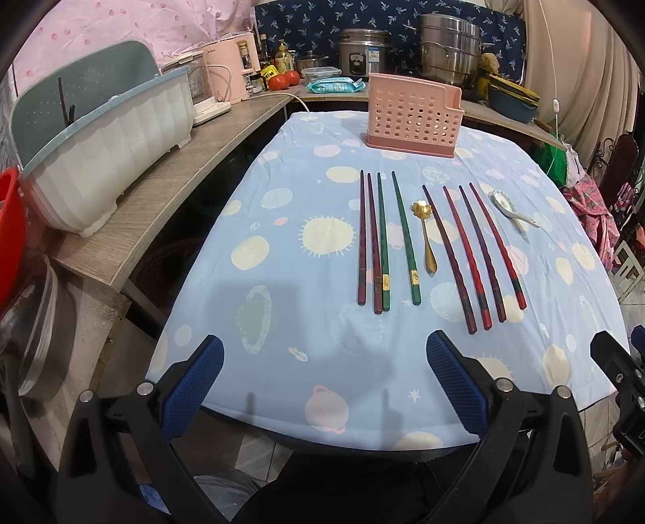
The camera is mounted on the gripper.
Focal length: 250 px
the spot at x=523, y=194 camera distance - 342 mm
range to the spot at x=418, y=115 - 367 mm
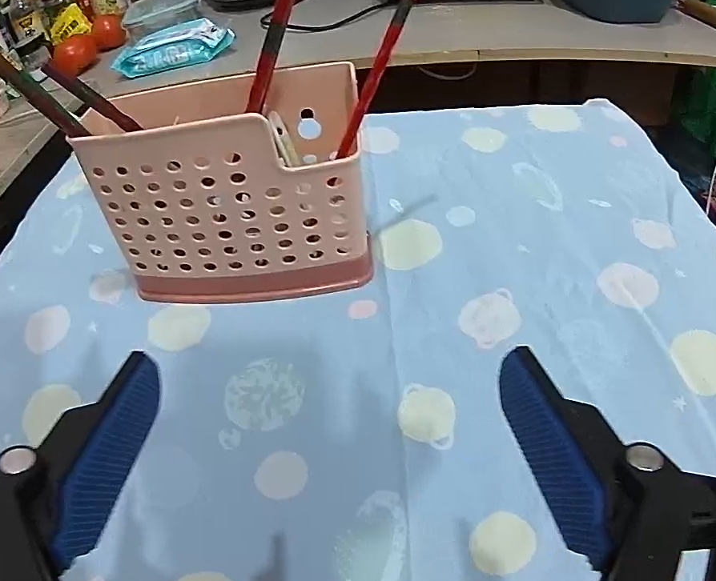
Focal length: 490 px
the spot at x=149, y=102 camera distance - 304 mm
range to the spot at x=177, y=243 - 322 mm
